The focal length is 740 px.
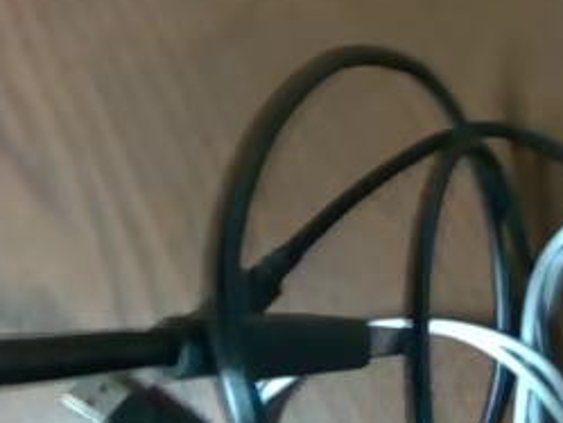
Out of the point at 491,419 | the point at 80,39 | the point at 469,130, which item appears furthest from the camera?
the point at 80,39

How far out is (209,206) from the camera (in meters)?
0.210

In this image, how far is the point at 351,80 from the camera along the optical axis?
8.37 inches

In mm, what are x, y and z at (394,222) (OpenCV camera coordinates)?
(31, 3, 200)

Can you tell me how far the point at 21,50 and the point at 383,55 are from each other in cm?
10.7

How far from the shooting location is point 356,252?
0.654 feet

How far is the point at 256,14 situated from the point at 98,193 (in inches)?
2.72

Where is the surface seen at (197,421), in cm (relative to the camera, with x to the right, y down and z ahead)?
(-2.2, 5.6, 19.4)

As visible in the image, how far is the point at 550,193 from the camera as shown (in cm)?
19.4

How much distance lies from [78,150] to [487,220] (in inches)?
4.64

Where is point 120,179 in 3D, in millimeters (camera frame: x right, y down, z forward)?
(-44, -8, 217)

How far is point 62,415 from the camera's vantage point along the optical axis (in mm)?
202

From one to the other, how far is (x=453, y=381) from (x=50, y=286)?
0.373 feet

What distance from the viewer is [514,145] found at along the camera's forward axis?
19.9 cm

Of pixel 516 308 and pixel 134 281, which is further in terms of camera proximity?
pixel 134 281

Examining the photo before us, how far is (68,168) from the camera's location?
0.220 metres

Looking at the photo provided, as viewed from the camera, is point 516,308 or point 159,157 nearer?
point 516,308

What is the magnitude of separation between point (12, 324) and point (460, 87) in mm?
141

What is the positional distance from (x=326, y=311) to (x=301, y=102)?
0.197 feet

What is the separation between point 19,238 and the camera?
0.713 ft

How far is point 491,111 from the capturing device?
20.3 cm

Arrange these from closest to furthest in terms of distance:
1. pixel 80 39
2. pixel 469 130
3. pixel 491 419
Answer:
pixel 491 419 < pixel 469 130 < pixel 80 39

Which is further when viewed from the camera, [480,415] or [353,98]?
[353,98]
